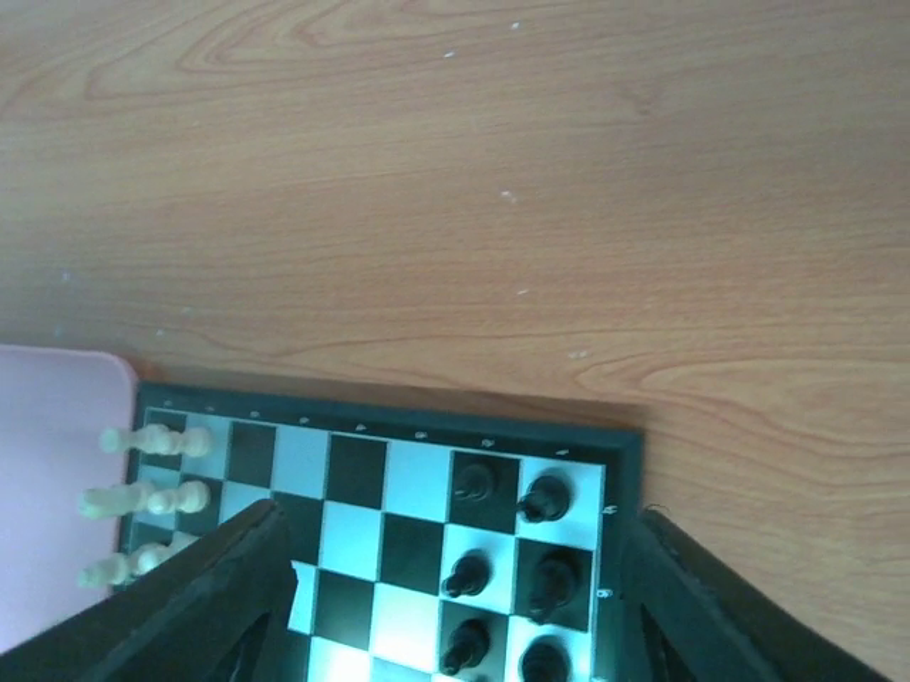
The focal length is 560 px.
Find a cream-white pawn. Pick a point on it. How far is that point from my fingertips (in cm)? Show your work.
Where the fingertips would meet: pixel (461, 537), depth ~ 9.5 cm
Cream-white pawn: pixel (188, 498), depth ~ 28.8 cm
Ahead = object depth - fingertip depth = 28.8 - 9.5 = 19.3 cm
Right of the fingertips ~ -14.0 cm
Down from the fingertips ~ 4.8 cm
Straight-line distance = sqrt(ahead**2 + right**2 + down**2) = sqrt(19.3**2 + (-14.0)**2 + 4.8**2) = 24.3 cm
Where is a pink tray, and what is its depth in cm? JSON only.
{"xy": [61, 397], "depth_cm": 37.1}
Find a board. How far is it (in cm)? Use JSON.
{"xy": [359, 475], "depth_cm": 26.0}
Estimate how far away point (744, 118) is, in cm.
22.4
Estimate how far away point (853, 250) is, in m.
0.205
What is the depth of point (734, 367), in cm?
21.7
